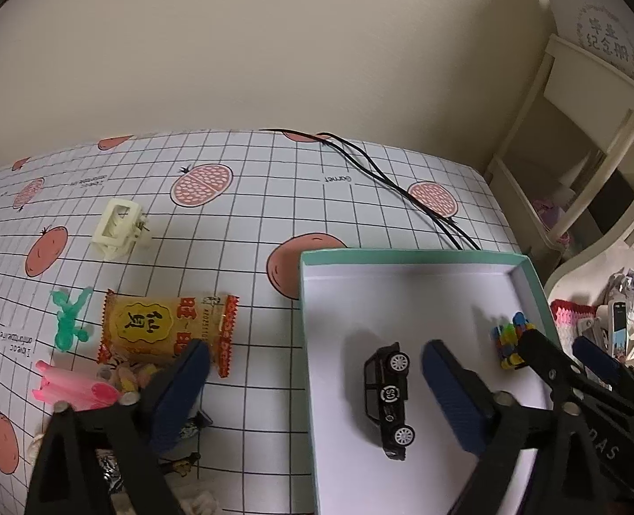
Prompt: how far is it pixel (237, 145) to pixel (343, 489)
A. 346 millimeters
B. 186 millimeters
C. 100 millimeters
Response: A

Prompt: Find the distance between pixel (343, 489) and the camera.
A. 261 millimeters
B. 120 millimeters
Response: B

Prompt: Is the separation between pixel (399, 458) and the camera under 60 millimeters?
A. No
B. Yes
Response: A

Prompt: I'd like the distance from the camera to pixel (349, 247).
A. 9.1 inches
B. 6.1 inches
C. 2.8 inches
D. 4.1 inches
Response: A

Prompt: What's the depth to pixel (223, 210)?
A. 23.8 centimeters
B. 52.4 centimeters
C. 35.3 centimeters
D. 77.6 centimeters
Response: A

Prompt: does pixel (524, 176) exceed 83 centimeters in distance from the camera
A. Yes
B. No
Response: B

